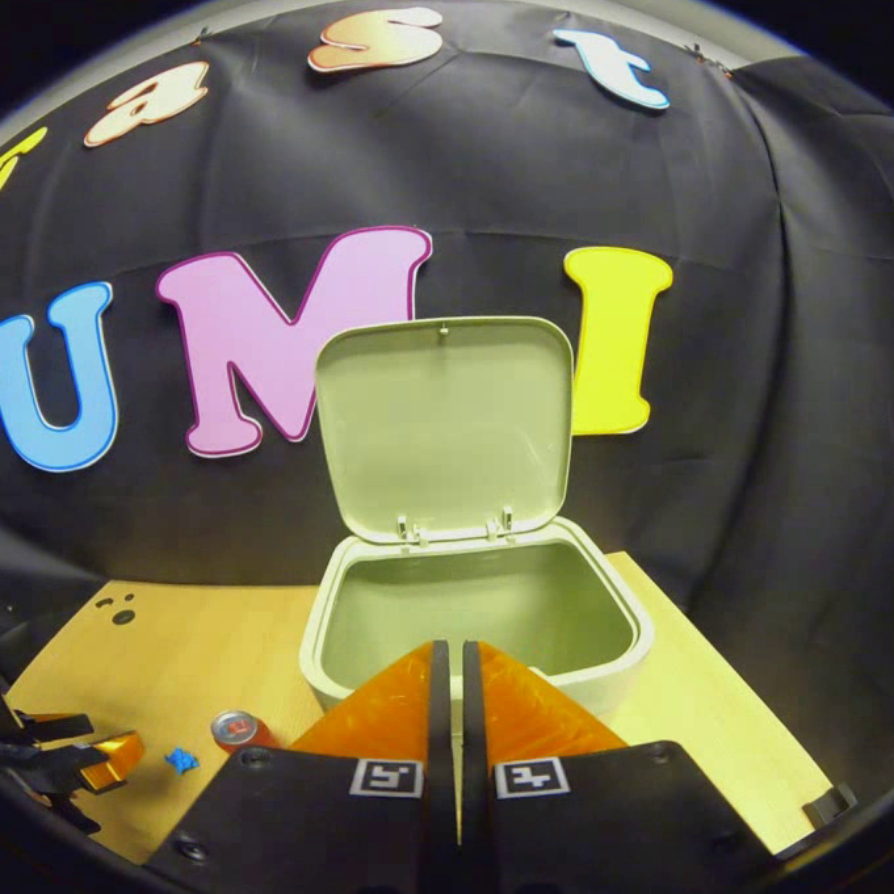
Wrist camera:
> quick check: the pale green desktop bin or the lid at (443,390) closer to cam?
The lid.
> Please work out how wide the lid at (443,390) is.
0.191 m.
